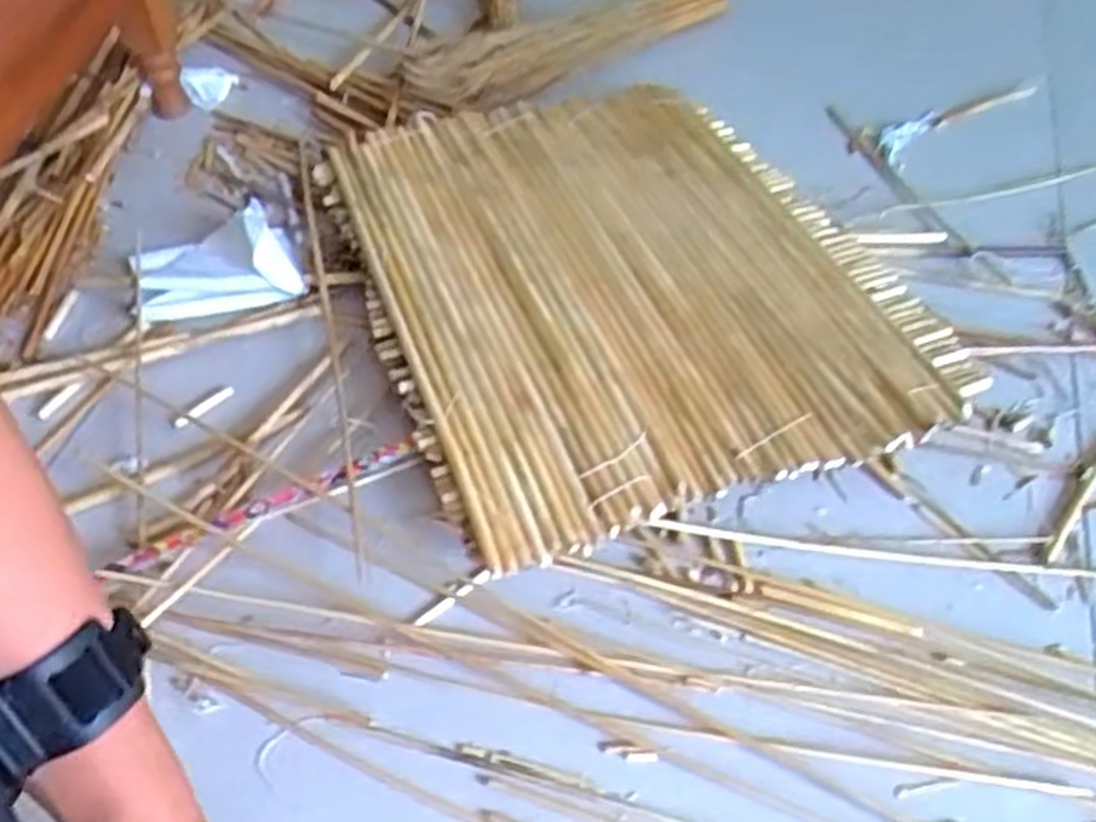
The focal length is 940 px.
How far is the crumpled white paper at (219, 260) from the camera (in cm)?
83.2
